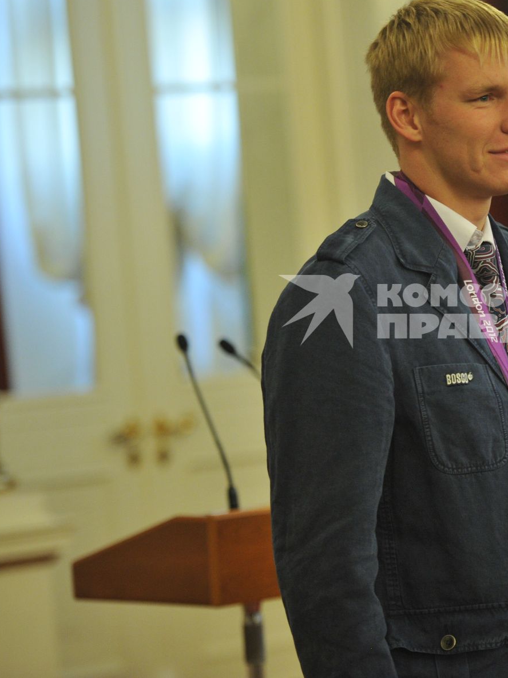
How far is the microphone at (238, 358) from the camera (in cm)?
509.8
